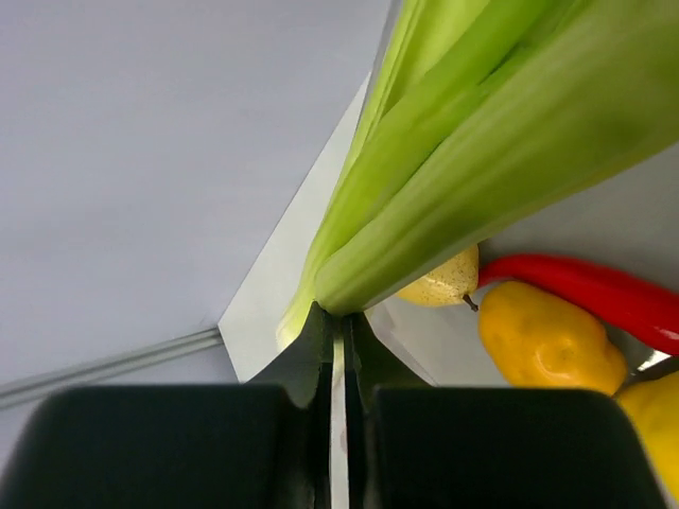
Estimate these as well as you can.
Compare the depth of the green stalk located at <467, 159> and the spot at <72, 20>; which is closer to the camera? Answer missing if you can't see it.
The green stalk located at <467, 159>.
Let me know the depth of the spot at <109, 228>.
42 centimeters.
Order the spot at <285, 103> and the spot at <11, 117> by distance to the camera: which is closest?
The spot at <11, 117>.
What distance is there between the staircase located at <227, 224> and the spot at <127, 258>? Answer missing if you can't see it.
missing
